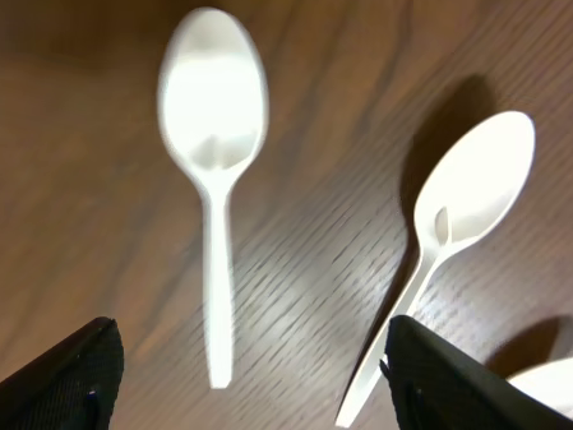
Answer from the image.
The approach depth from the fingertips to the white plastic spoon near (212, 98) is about 8.1 centimetres.
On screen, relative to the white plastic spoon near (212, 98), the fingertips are lower.
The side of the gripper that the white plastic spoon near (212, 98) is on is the left.
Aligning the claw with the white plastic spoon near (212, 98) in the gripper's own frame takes 1.3 centimetres to the left and 4.1 centimetres up.
